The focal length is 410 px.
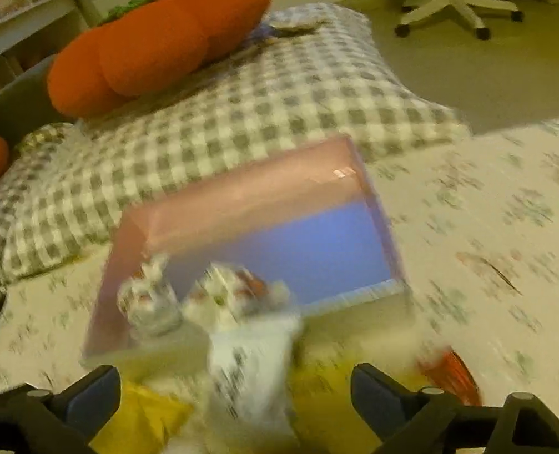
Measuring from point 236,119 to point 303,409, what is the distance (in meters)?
0.318

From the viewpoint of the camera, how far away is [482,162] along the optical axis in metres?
0.371

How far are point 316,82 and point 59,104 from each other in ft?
1.191

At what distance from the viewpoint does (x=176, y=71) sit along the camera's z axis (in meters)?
0.491

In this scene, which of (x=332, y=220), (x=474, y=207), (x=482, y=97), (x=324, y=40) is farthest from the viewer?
(x=482, y=97)

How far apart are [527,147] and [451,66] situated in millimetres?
1072

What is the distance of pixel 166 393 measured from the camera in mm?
297

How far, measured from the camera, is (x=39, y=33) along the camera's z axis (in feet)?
5.421

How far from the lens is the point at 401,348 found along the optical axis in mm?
263

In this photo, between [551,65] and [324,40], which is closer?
[324,40]

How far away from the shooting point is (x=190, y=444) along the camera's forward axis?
0.801 feet

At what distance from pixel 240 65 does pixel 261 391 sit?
47.8 cm

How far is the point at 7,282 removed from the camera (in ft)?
1.509

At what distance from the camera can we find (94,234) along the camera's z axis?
467 millimetres

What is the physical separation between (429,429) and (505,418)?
0.059ft

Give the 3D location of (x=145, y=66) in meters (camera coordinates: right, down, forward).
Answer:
(-0.161, -0.205, 0.471)

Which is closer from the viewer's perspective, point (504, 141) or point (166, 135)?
point (504, 141)

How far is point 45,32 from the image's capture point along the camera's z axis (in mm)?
1681

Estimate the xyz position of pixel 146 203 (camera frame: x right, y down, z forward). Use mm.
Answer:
(-142, -27, 430)

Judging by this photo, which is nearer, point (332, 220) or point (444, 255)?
point (444, 255)

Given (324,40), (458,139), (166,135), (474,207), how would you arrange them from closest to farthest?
(474,207) → (458,139) → (166,135) → (324,40)

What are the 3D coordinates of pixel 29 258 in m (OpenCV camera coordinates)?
(-0.319, 0.034, 0.462)

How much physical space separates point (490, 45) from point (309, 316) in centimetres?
152.8
